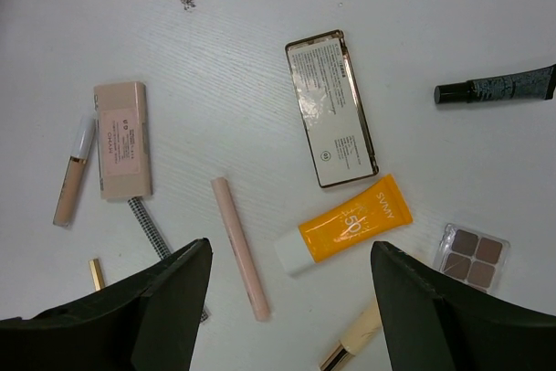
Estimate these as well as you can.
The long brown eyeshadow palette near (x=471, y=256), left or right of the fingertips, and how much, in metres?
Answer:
right by 0.151
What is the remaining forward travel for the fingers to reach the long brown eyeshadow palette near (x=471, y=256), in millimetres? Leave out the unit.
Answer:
77
